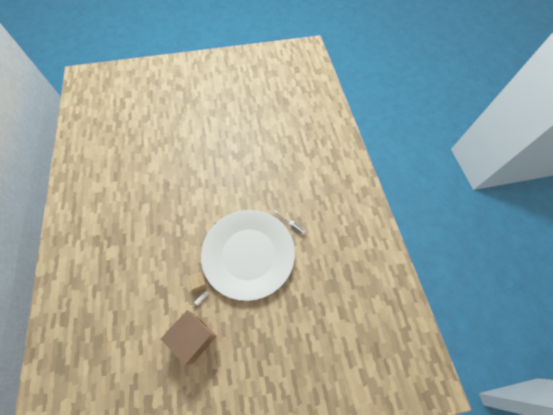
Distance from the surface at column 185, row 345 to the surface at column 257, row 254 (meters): 0.273
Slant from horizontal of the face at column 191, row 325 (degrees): 0
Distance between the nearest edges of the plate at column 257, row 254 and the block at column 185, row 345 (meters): 0.074
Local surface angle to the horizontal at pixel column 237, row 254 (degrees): 0
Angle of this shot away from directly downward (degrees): 26
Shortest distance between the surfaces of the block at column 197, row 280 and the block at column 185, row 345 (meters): 0.051
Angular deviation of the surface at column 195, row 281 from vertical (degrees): 90
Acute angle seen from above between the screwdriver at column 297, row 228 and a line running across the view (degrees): 39
